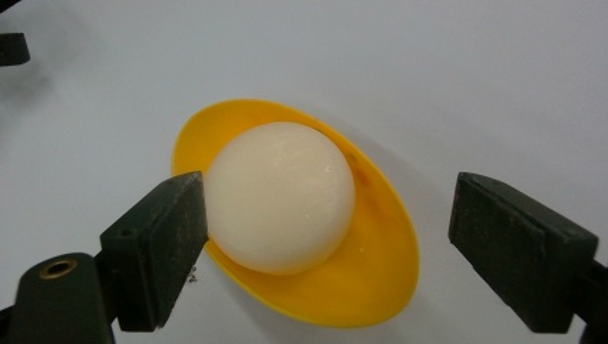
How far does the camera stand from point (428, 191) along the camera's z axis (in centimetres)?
17.7

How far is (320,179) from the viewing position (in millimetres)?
124

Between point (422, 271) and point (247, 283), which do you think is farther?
point (422, 271)

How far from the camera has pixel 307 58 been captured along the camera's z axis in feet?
0.778

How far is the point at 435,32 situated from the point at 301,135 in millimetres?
158

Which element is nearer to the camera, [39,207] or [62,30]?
[39,207]

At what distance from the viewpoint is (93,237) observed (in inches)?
7.93

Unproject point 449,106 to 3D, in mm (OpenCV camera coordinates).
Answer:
(93, -41, 198)

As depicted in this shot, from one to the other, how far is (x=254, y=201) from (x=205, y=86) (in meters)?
0.153

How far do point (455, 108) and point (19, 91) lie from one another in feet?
1.197

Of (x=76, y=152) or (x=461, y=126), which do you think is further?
(x=76, y=152)

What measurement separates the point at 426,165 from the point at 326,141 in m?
0.080

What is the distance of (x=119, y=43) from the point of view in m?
0.286

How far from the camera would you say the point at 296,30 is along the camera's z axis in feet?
0.826

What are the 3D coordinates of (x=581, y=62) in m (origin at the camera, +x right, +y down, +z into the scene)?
(0.175, -0.069, 0.195)

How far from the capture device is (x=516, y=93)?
7.62 inches

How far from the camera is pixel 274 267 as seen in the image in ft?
0.398

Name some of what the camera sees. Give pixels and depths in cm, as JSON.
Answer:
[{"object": "yellow dish", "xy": [373, 280], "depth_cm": 13.2}]
